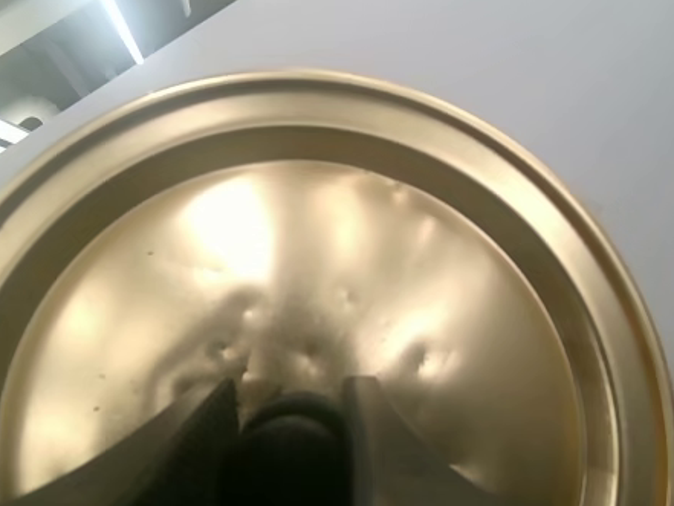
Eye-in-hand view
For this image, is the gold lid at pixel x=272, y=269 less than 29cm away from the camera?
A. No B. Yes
B.
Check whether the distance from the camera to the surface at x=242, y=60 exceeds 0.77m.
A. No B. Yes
A.
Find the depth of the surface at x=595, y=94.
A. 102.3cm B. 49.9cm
B.
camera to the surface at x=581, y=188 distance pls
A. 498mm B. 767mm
A.
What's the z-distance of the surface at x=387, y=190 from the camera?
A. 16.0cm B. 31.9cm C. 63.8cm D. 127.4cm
A.
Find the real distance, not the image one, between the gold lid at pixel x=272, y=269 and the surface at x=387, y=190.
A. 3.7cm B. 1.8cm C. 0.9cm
A.
